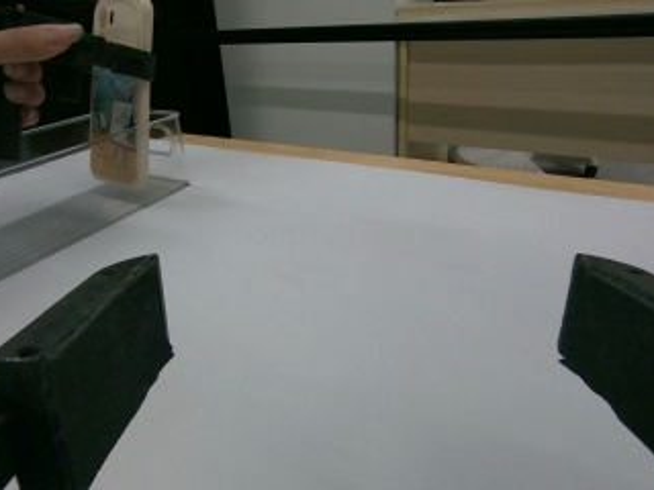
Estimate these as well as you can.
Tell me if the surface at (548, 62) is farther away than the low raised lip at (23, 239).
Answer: Yes.
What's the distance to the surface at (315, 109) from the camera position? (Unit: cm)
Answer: 163.8cm.
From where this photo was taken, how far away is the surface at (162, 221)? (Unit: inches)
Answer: 15.2in.
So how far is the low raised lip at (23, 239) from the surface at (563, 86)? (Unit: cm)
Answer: 135.2cm.
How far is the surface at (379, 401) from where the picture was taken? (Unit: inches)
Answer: 8.0in.
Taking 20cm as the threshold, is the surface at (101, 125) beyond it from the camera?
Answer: Yes.
